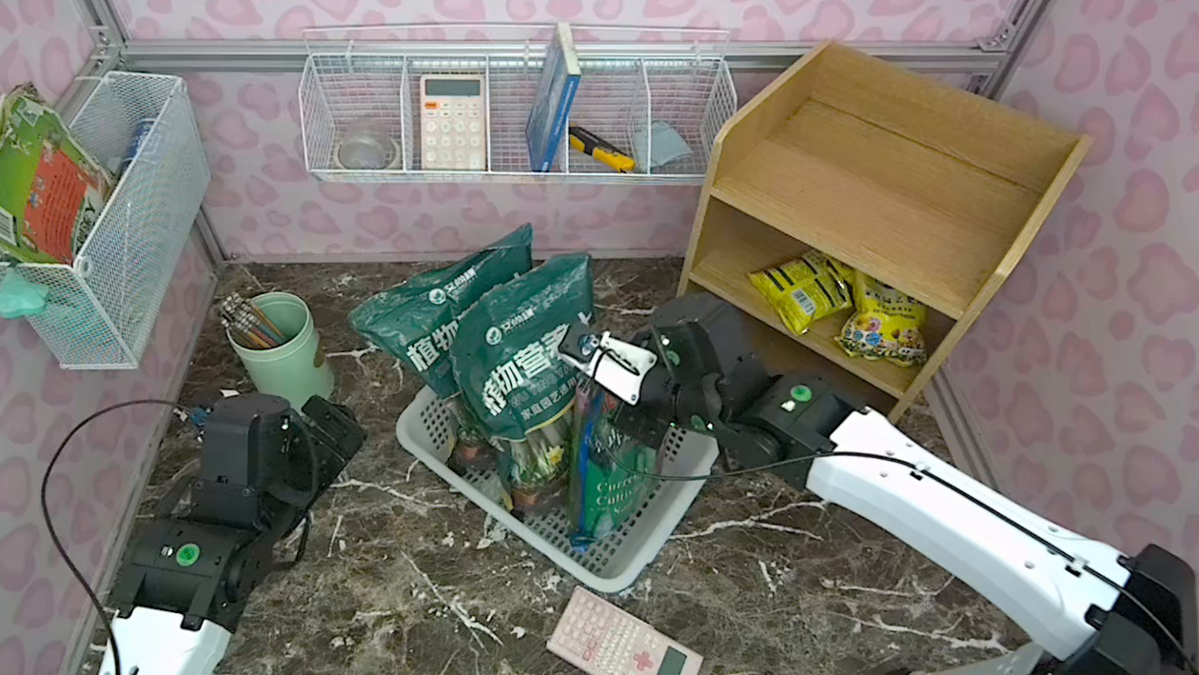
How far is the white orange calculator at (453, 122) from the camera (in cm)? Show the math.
Physical size ≈ 13.0 cm
Edges: (453, 73), (453, 170)
Apparent size = 170 − 73 = 97 px
Focal length ≈ 710 px
Distance from the camera = focal length × physical size / apparent size = 710 × 13.0 / 97 = 95.2 cm
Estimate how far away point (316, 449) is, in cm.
65.3
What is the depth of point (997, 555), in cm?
44.3
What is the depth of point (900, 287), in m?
0.761
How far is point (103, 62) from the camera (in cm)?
92.2
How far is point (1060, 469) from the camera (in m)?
0.920
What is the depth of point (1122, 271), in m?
0.822
